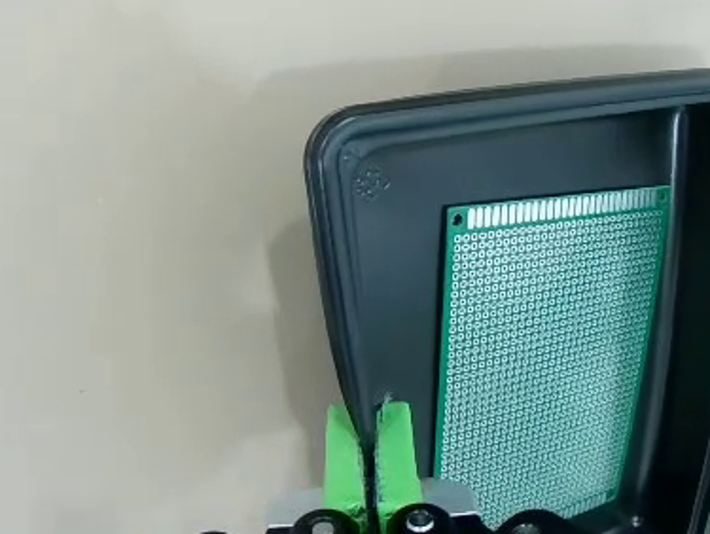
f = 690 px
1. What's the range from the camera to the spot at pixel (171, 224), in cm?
It's 14.9 cm away.
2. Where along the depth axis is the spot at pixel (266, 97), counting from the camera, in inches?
Around 5.8 in.
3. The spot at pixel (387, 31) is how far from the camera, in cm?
Approximately 15.0 cm.
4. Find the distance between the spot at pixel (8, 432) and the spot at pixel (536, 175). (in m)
approx 0.142 m
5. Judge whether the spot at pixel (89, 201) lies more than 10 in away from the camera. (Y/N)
N
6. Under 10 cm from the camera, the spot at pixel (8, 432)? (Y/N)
N
